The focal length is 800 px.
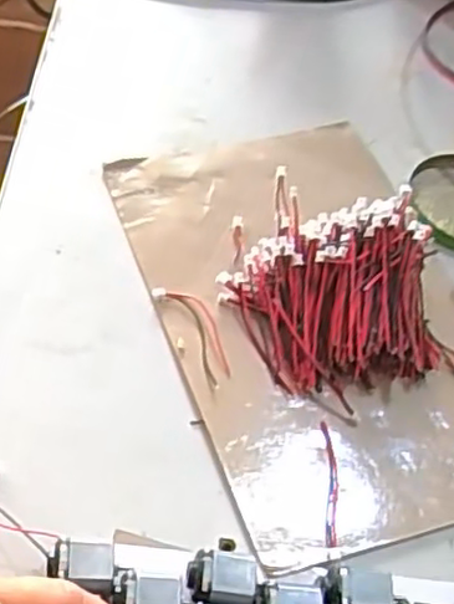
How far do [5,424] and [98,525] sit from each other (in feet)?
0.183

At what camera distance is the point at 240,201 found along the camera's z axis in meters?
0.393

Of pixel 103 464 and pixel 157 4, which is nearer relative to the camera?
pixel 103 464

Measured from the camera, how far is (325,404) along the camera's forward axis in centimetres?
33.2

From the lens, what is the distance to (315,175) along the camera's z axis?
415mm

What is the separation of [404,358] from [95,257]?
0.140 metres

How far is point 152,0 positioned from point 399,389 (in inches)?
10.34

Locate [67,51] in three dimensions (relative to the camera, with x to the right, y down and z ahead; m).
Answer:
(-0.084, -0.128, 0.435)

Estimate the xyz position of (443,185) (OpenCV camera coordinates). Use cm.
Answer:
(10.4, -5.4, 42.1)

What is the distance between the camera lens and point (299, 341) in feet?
1.099

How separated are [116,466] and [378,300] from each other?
131 millimetres

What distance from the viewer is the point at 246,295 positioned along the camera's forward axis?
354mm

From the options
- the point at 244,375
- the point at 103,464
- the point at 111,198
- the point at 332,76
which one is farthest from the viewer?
the point at 332,76

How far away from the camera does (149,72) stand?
43.4 centimetres

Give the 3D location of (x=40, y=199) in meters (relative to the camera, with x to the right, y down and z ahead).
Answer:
(-0.087, -0.047, 0.375)

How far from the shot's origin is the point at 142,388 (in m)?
0.327

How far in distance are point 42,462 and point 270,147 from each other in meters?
0.204

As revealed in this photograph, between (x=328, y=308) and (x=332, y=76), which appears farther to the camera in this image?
(x=332, y=76)

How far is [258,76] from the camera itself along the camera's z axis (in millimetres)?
448

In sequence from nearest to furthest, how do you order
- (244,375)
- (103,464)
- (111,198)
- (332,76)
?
(103,464), (244,375), (111,198), (332,76)

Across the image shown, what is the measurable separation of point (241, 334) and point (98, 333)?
61 millimetres

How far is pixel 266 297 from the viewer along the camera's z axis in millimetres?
350

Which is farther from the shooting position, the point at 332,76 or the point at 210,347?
the point at 332,76
